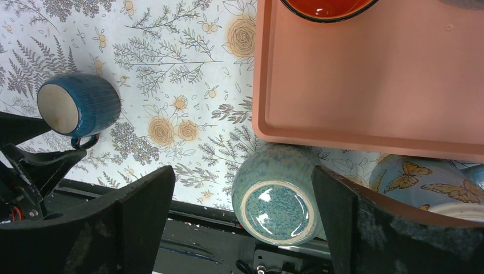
the pink tray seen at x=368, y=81 forward offset from the jaw tips along the approach axis (cm) = 12.1
the pink tray lateral side relative to the gripper = right
